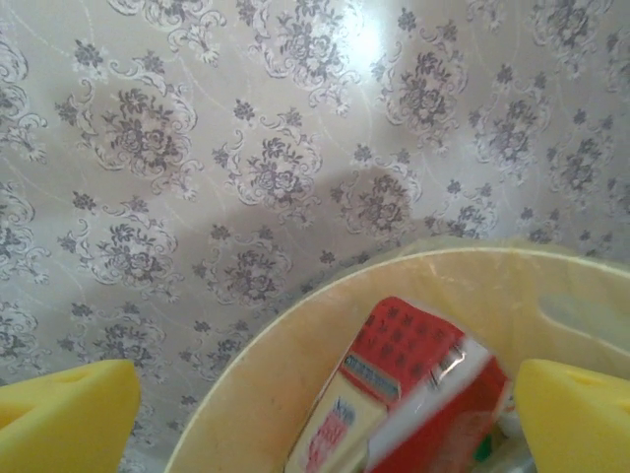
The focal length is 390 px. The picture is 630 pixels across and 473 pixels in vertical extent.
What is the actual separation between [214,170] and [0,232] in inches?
5.37

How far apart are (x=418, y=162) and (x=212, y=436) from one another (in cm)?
22.7

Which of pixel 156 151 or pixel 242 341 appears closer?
pixel 156 151

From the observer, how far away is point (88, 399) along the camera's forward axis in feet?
0.248

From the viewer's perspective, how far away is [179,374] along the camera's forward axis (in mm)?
330

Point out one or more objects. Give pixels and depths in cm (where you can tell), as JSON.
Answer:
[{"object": "red-labelled bottle", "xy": [413, 373]}, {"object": "bin", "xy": [295, 325], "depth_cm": 24.2}]

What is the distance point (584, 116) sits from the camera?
307 mm

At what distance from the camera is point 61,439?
69mm

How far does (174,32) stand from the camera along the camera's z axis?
0.691 feet

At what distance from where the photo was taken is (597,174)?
0.341 metres

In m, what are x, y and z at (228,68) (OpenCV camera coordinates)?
(-0.054, -0.099, 0.226)

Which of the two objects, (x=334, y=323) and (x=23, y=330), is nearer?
(x=334, y=323)

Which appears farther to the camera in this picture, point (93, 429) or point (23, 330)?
point (23, 330)

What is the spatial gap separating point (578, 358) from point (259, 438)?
194 millimetres

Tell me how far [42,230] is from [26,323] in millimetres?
78

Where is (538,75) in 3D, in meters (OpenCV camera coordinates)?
(0.160, -0.118, 0.279)

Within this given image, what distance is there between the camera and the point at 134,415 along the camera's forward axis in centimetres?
9.2

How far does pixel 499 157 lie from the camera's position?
12.03 inches
